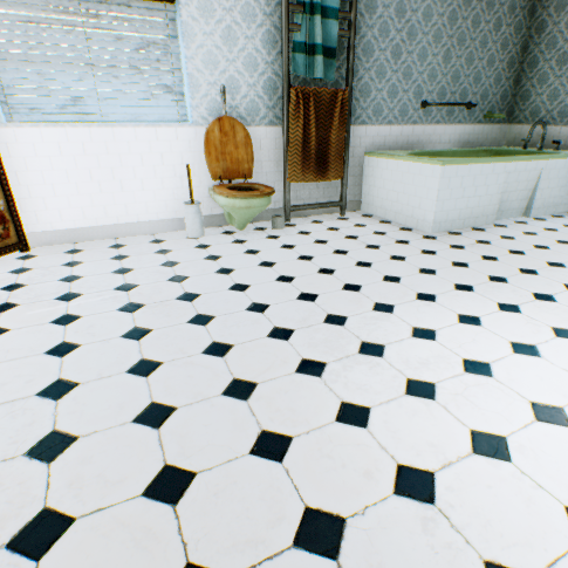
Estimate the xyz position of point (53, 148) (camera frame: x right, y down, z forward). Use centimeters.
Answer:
(-230, -135, 393)

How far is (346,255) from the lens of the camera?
379 cm

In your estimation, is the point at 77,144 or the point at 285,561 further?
the point at 77,144

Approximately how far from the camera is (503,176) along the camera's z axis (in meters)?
4.69

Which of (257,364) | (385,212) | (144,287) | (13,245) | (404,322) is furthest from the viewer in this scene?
(385,212)

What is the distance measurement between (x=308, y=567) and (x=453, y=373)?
1272 millimetres

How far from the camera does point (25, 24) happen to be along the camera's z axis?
3.56m

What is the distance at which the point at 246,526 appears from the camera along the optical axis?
4.05 ft

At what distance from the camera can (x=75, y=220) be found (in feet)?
13.9

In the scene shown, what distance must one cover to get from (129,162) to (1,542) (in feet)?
12.5

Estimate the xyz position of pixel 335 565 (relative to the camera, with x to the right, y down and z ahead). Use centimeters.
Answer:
(16, 86, 111)

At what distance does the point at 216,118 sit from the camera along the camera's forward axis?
436 cm

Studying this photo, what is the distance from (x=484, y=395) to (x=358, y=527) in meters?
0.99

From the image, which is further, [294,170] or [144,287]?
[294,170]

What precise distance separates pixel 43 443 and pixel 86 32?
3852mm

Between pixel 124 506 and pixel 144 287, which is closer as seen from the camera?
pixel 124 506

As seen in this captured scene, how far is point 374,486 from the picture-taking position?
1.35m

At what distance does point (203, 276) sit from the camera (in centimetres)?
331

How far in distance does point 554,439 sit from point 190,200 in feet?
13.2

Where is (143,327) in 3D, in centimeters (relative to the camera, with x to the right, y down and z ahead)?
(-92, 29, 251)

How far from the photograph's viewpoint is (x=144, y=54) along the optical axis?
13.2ft

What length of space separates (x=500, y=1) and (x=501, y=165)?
2.81 m

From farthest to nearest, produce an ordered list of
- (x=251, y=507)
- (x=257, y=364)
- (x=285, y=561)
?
(x=257, y=364), (x=251, y=507), (x=285, y=561)
